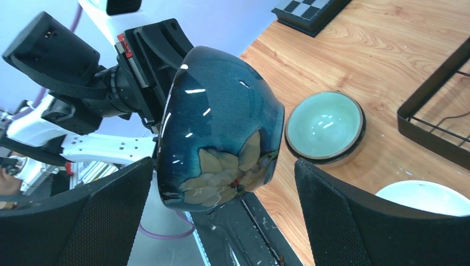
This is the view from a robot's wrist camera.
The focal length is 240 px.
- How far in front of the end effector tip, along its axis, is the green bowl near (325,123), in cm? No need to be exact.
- ~20 cm
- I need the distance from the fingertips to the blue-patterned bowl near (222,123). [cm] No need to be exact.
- ~3 cm
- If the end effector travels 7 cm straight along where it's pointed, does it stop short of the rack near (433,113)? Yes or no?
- yes
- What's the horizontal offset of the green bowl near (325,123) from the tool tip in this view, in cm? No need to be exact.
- 17 cm to the right
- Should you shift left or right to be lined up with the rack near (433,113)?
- right
